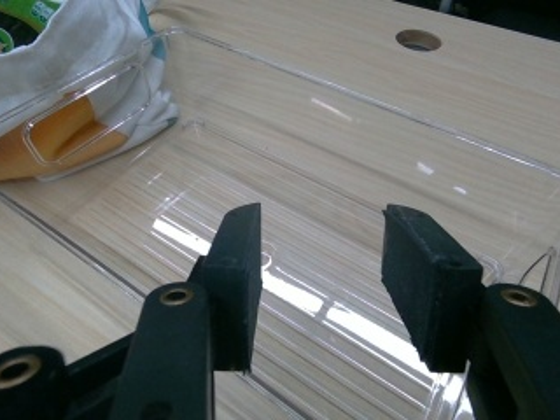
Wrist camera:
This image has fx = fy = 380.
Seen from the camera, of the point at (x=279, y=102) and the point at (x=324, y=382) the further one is the point at (x=279, y=102).
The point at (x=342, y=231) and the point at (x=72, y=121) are 18.8 centimetres apart.
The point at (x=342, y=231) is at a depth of 24.5 centimetres.
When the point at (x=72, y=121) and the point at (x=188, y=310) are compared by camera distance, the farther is the point at (x=72, y=121).
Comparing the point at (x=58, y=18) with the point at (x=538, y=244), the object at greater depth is the point at (x=538, y=244).
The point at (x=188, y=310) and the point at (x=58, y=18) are 21.3 centimetres apart.
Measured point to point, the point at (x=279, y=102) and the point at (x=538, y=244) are 22.5 centimetres apart.
